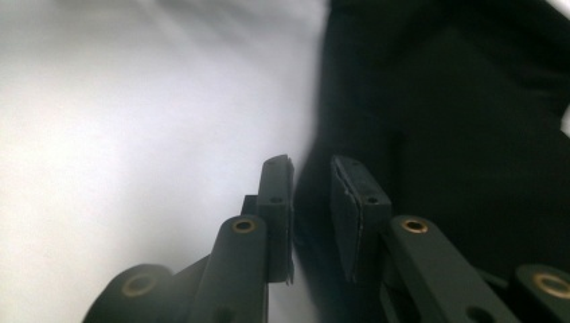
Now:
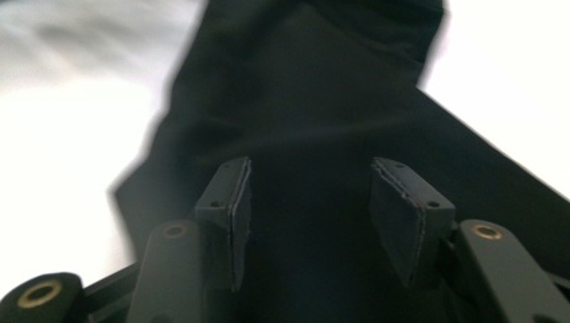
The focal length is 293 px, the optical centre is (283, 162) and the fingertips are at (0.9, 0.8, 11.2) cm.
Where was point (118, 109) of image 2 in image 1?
[249, 103]
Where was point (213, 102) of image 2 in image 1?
[357, 113]
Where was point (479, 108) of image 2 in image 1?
out of view
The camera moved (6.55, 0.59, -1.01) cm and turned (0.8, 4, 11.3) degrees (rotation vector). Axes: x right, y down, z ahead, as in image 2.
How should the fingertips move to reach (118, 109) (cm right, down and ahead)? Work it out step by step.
In image 1: (249, 103)
Lens distortion: small
Without the rotation = (249, 103) rotated by (-0.8, -4, -11.3) degrees = (218, 116)
Disparity in x = 218 - 118 = 100 px
Pixels from centre = 218 - 283 = -65 px
Depth = (focal length * move right - pixels from centre * move ahead) / disparity = (293 * 6.55 - (-65) * (-1.01)) / 100 = (1919.15 - 65.65) / 100 = 1853.5 / 100 = 18.5 cm
Right of the camera = (x - centre x) * depth / focal length = (118 - 283) * 18.5 / 293 = -10.4 cm
Down from the camera = (y - centre y) * depth / focal length = (109 - 162) * 18.5 / 293 = -3.3 cm
From the fingertips = (right, down, depth) - fingertips = (-10.4, -3.3, 18.5) - (0.9, 0.8, 11.2) = (-11.3, -4.1, 7.3) cm
If I closed now, would that point be between the fingertips? no
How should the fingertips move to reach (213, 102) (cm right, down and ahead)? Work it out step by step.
In image 1: (357, 113)
Lens distortion: small
Without the rotation = (357, 113) rotated by (-0.8, -4, -11.3) degrees = (325, 106)
Disparity in x = 325 - 213 = 112 px
Pixels from centre = 325 - 283 = 42 px
Depth = (focal length * move right - pixels from centre * move ahead) / disparity = (293 * 6.55 - 42 * (-1.01)) / 112 = (1919.15 - (-42.42)) / 112 = 1961.57 / 112 = 17.5 cm
Right of the camera = (x - centre x) * depth / focal length = (213 - 283) * 17.5 / 293 = -4.2 cm
Down from the camera = (y - centre y) * depth / focal length = (102 - 162) * 17.5 / 293 = -3.6 cm
From the fingertips = (right, down, depth) - fingertips = (-4.2, -3.6, 17.5) - (0.9, 0.8, 11.2) = (-5.1, -4.4, 6.3) cm
If I closed now, would that point be between the fingertips? no
